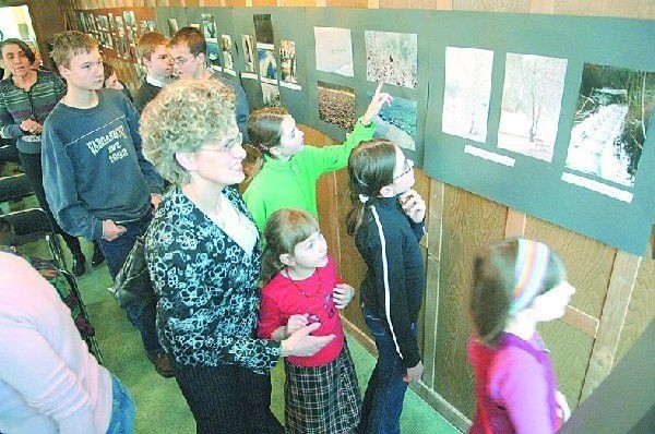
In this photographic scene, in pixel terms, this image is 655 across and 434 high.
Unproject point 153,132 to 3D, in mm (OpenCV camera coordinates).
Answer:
(-487, -237, 1283)

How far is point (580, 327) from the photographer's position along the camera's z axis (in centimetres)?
149

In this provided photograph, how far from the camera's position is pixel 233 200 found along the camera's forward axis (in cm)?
150

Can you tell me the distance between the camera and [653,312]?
1271mm

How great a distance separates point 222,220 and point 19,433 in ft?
2.40

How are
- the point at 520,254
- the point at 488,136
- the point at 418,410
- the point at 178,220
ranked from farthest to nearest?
the point at 418,410
the point at 488,136
the point at 178,220
the point at 520,254

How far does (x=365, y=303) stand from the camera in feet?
6.06

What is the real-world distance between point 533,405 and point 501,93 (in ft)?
2.93

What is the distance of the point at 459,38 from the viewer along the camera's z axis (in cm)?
148

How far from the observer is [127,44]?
16.0ft

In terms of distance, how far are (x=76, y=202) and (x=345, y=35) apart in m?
1.53

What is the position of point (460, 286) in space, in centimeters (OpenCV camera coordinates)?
(56, 29, 193)

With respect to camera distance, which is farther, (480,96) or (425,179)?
(425,179)

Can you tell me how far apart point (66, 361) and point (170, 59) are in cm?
248

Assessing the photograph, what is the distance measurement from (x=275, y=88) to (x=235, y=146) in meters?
1.46

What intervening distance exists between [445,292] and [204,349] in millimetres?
1099

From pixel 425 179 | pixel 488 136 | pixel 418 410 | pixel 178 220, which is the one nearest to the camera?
pixel 178 220

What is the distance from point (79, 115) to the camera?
221cm

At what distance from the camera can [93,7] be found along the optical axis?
553 cm

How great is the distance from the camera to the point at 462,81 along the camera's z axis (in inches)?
60.0

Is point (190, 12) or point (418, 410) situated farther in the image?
point (190, 12)

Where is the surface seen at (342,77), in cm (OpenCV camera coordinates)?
(7, -64, 210)

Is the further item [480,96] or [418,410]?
[418,410]
